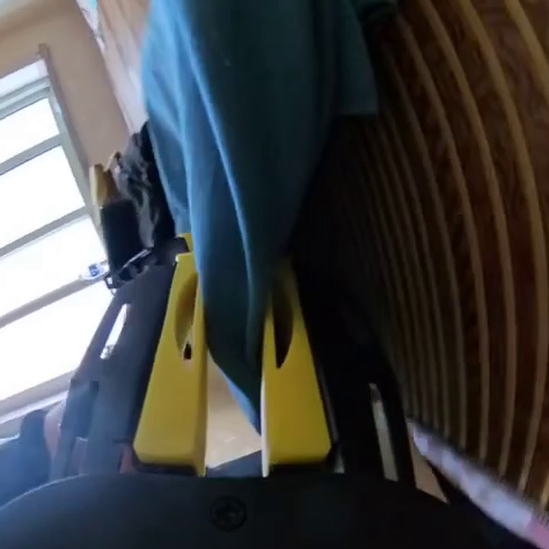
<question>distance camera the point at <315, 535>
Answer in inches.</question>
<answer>Looks like 1.7 in.</answer>
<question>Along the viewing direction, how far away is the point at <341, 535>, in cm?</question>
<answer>It's roughly 4.3 cm from the lens.</answer>
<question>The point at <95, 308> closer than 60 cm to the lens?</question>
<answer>No.</answer>
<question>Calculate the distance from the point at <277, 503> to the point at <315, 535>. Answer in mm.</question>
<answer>The distance is about 9 mm.</answer>
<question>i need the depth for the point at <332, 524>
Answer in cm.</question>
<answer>Around 4.5 cm.</answer>
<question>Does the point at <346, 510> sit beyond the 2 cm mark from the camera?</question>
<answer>Yes.</answer>
